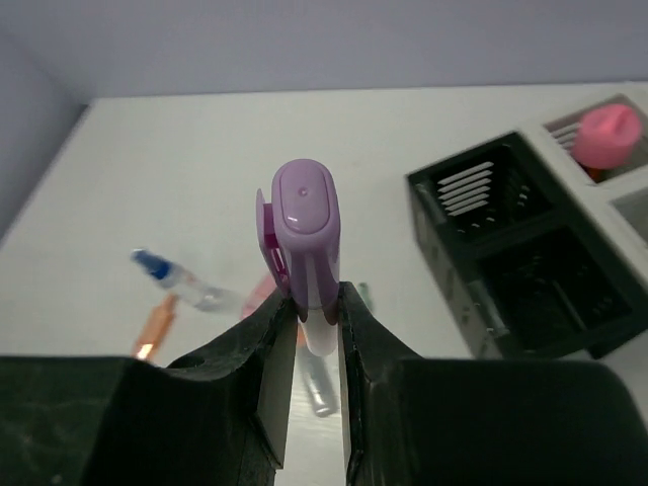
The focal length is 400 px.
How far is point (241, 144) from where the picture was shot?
0.620 metres

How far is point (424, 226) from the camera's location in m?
0.364

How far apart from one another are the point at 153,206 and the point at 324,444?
0.614 metres

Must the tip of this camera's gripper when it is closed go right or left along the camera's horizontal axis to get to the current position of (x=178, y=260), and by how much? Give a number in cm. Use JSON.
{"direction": "left", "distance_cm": 20.4}

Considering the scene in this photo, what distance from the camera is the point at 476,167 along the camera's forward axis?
36.3cm

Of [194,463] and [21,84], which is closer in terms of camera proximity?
[194,463]

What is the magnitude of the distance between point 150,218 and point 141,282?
10.7cm

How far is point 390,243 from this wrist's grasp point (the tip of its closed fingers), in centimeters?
33.6

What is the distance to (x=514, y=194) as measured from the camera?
0.368 meters

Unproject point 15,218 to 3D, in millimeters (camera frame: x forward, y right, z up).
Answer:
(711, -574, 40)

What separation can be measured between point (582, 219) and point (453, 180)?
11.1 cm

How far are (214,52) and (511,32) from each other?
429 mm

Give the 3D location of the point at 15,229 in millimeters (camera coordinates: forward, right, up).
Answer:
(657, -531, 18)

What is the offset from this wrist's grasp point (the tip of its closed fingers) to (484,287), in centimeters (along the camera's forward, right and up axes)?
(14.4, 11.8, -1.6)

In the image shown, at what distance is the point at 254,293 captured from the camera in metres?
0.487

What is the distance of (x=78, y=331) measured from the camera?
0.524 metres

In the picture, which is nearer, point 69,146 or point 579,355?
point 579,355

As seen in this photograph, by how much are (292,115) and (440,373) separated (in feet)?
2.063

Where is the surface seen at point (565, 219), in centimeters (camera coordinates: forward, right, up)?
(30.4, 17.9, 1.6)

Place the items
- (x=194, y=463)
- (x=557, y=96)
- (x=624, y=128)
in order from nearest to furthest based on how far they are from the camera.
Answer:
(x=194, y=463), (x=624, y=128), (x=557, y=96)

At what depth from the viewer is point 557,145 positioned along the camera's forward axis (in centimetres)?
33.6

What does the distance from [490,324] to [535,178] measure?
133 millimetres

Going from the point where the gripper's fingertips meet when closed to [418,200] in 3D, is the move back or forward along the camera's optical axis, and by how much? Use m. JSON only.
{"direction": "forward", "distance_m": 0.199}

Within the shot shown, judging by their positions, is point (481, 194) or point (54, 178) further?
point (54, 178)

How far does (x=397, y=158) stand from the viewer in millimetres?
534

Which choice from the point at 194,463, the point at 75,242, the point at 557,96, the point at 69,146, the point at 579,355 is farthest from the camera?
the point at 69,146

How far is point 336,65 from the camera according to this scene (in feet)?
1.931
